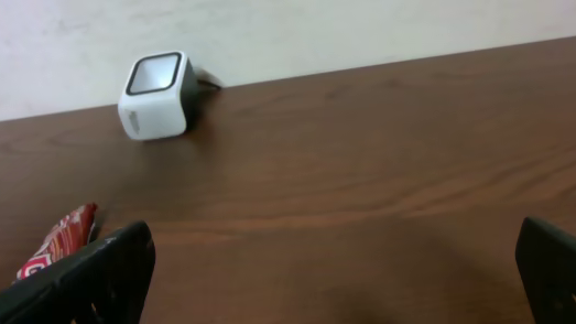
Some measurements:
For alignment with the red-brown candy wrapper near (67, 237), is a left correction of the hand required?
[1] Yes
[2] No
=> 1
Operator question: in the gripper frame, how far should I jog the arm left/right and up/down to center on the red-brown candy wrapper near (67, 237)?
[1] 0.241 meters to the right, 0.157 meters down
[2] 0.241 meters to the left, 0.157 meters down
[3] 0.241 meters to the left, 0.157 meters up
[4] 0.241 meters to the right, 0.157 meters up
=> 2
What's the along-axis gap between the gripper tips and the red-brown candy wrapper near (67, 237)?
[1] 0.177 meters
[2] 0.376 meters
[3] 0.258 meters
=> 1
